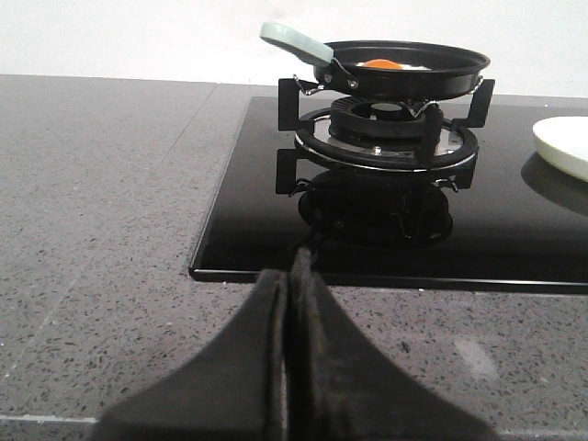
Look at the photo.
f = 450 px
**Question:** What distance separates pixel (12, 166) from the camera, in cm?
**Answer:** 37.8 centimeters.

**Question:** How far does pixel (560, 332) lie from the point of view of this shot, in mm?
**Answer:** 222 millimeters.

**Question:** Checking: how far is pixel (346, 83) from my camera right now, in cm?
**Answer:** 37.2 centimeters.

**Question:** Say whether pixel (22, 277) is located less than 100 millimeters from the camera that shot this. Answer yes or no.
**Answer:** No.

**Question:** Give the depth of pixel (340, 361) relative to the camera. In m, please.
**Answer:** 0.076 meters.

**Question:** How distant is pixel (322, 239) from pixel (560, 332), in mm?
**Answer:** 134 millimeters.

